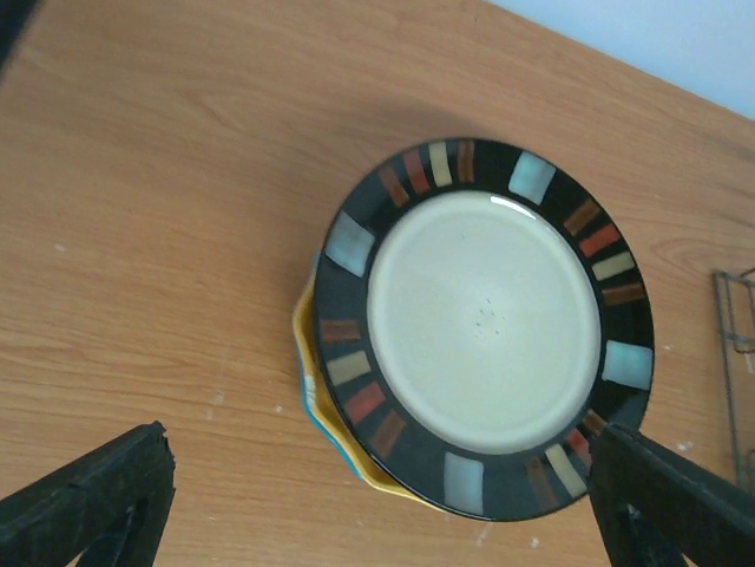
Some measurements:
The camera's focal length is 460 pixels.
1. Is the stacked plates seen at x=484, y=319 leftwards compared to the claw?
No
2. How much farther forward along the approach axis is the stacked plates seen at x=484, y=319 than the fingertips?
Approx. 7.0 in
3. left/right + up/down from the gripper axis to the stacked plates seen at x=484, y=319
Right: 2.5 in, down: 2.6 in
